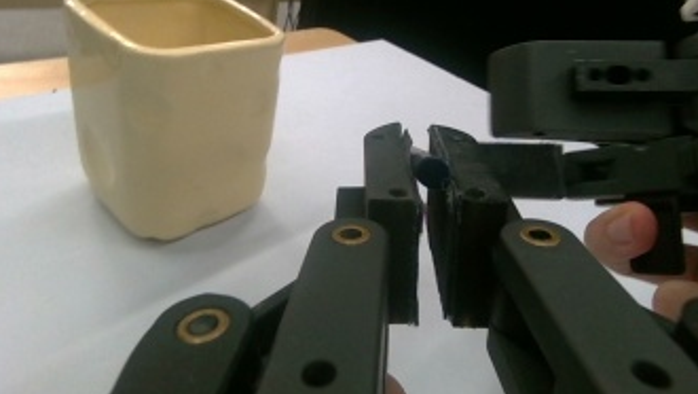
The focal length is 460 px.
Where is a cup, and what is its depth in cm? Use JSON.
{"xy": [174, 54], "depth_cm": 18.8}
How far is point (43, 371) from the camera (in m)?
0.180
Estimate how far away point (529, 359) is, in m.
0.074
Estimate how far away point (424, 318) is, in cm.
24.5
